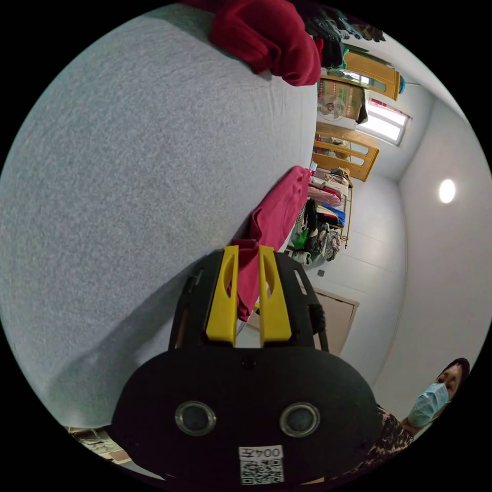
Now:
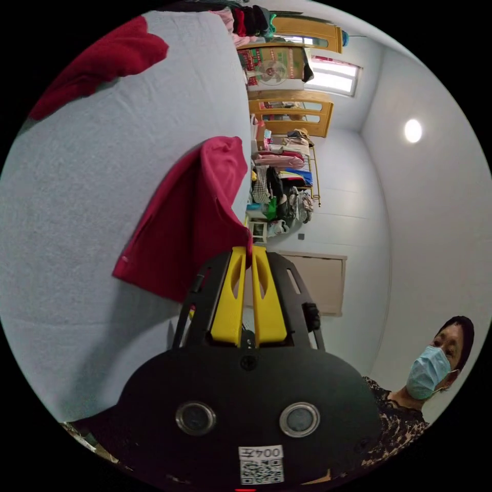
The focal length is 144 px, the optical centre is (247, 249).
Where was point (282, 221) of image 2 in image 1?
[308, 254]
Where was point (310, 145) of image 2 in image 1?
[350, 186]
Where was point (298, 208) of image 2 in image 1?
[326, 245]
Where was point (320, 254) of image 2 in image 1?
[335, 295]
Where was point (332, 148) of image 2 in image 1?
[369, 194]
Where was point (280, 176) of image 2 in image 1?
[317, 210]
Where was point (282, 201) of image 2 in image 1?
[313, 235]
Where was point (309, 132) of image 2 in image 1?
[351, 173]
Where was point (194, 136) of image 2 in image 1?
[290, 160]
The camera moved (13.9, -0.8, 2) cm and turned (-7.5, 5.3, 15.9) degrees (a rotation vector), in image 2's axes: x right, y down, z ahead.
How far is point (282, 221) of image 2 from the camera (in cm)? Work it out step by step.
In image 1: (308, 254)
Lens distortion: small
Without the rotation = (308, 254) rotated by (7.5, -5.3, -15.9) degrees = (290, 221)
Disparity in x = 290 - 282 = 8 px, too small to triangulate
Depth by eye ~ 197.9 cm
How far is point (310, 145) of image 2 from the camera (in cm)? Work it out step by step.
In image 1: (350, 186)
Lens distortion: too large to triangulate
Depth by eye ~ 229.0 cm
